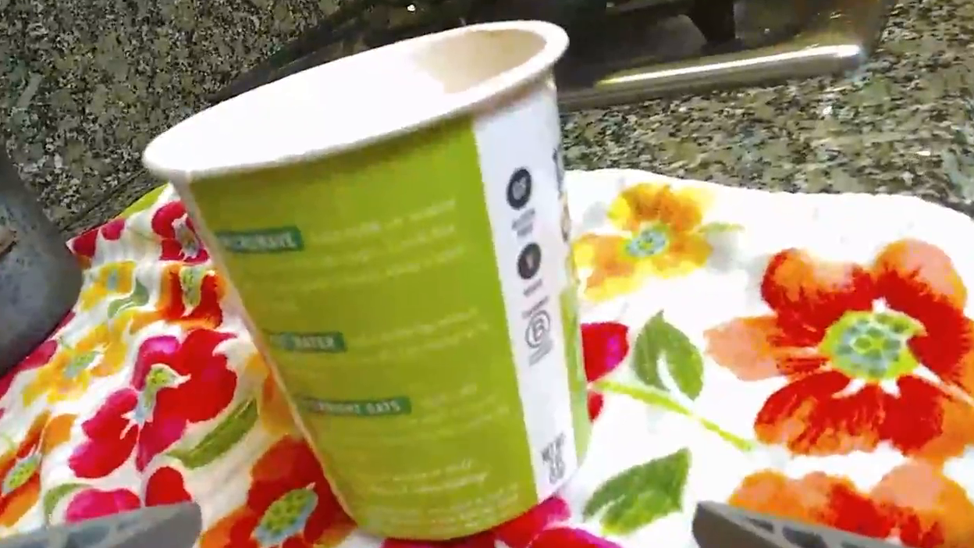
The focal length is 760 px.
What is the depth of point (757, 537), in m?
0.093
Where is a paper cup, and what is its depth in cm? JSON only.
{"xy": [378, 212], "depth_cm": 12.3}
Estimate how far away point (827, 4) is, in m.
0.331
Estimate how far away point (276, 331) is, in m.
0.144
